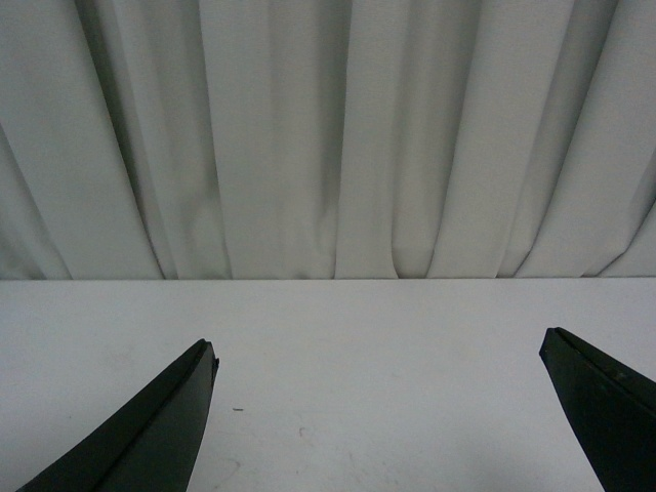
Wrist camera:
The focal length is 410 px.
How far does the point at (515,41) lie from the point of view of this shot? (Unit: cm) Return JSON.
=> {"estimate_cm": 36.9}
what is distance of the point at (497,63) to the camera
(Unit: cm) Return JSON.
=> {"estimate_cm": 38.0}
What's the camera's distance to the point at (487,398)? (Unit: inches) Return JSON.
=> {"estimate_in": 15.8}
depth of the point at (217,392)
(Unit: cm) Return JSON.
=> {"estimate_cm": 41.5}
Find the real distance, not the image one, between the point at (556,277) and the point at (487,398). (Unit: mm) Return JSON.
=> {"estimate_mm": 258}
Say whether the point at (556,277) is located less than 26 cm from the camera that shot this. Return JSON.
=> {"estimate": false}
